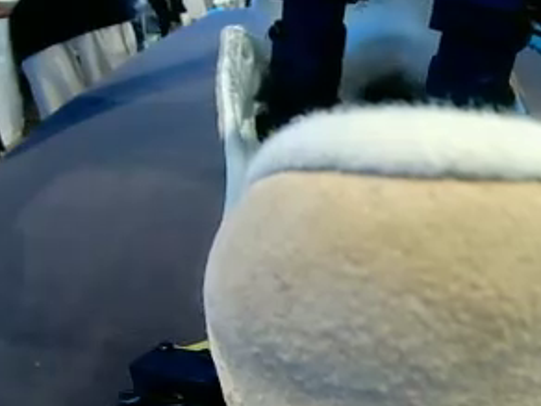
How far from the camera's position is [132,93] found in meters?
0.44

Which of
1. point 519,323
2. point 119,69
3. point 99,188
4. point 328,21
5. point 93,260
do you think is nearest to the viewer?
point 519,323

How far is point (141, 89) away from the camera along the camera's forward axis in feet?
1.47

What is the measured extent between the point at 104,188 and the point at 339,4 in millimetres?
228

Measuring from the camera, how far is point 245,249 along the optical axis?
0.189 feet

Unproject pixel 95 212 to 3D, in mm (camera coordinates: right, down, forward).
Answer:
(-124, 7, 252)

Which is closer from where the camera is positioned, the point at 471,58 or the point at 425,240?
the point at 425,240

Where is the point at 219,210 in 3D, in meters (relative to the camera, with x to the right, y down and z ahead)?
(-0.031, 0.004, 0.231)

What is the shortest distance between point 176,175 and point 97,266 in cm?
9.0

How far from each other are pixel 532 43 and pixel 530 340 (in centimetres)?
57.9

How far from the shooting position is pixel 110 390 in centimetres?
14.6

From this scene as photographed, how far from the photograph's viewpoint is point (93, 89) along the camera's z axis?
1.617 ft

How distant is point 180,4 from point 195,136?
3942mm

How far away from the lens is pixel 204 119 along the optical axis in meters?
0.34

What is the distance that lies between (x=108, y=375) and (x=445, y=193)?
0.537ft

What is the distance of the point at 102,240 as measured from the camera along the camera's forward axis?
0.744ft

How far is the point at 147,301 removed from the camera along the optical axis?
0.599 feet

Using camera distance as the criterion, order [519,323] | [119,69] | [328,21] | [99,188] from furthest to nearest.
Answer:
1. [119,69]
2. [99,188]
3. [328,21]
4. [519,323]

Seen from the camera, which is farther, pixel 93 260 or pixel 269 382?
pixel 93 260

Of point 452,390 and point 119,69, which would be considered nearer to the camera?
point 452,390

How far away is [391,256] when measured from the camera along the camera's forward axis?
4.5 centimetres

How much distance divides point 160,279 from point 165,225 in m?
0.04

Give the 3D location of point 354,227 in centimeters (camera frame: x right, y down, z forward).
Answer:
(1.0, 0.3, 4.7)
